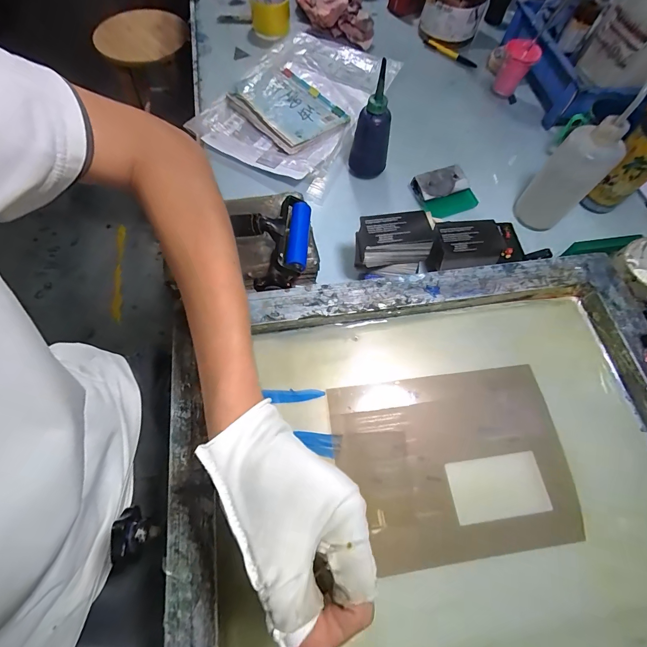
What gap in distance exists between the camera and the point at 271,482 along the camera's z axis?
18.7 centimetres

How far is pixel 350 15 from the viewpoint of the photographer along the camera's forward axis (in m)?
0.767

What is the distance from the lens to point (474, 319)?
0.373m

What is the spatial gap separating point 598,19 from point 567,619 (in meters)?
0.999

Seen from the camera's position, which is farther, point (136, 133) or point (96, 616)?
point (96, 616)

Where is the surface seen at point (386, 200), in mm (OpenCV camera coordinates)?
(112, -217, 576)

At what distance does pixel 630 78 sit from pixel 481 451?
716 millimetres

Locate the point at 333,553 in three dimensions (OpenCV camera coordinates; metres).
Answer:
(0.005, 0.124, 0.179)

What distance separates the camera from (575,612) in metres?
0.270

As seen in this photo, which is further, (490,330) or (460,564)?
(490,330)

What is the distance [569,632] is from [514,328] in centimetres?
26.4

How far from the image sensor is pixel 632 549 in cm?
29.1

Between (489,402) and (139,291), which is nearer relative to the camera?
(489,402)

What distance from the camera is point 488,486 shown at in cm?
30.9

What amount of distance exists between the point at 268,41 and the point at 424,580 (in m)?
1.030

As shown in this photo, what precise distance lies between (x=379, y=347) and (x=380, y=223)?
17.6 centimetres

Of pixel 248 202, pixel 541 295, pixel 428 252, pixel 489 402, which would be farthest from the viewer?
pixel 248 202

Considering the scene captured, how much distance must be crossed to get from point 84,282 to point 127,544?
1.406 m

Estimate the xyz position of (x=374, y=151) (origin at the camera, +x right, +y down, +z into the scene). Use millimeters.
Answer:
(89, -300, 568)

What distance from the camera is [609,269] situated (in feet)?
1.224

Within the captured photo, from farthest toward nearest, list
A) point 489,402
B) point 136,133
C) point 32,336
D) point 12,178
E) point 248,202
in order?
1. point 248,202
2. point 489,402
3. point 136,133
4. point 32,336
5. point 12,178

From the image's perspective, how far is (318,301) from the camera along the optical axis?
1.155 ft

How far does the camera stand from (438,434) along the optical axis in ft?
1.065
